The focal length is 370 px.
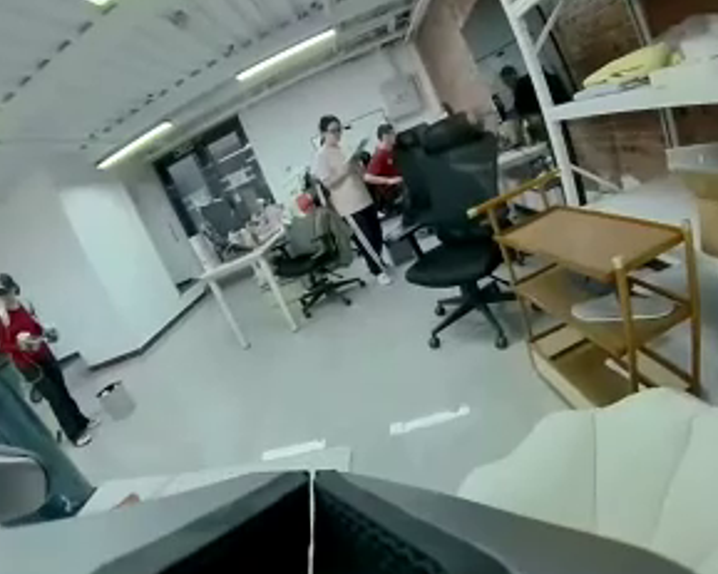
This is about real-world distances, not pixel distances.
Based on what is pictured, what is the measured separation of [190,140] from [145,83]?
45.71 inches

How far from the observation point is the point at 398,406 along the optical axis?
5.903 ft

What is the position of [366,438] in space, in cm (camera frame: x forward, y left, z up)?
(166.7, -4.2, -70.4)

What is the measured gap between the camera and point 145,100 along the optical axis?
3.981 meters

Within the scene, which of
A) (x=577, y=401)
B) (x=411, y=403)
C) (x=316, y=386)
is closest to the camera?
(x=577, y=401)

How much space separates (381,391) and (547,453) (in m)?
1.261

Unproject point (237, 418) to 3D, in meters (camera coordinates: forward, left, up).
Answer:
(2.227, 0.768, -0.846)

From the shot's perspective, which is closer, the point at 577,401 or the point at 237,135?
the point at 577,401

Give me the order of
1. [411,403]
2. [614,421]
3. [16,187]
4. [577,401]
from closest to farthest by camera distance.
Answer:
1. [614,421]
2. [577,401]
3. [411,403]
4. [16,187]

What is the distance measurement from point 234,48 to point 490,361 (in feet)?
14.400

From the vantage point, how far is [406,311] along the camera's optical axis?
2.753 meters

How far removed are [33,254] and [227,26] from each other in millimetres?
3673

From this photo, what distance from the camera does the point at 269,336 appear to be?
333.0cm

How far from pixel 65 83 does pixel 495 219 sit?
3828mm

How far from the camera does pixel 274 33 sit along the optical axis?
3.973 metres

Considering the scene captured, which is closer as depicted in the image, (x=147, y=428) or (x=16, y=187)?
(x=147, y=428)

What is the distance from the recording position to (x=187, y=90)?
13.481 feet

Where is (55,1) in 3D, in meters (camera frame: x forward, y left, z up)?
(1.645, 1.962, 1.931)

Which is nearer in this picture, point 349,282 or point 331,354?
point 331,354

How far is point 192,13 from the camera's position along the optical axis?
2759mm

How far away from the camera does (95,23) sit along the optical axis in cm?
212.7

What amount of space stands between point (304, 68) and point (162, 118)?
2033 mm

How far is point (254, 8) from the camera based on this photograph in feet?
10.481
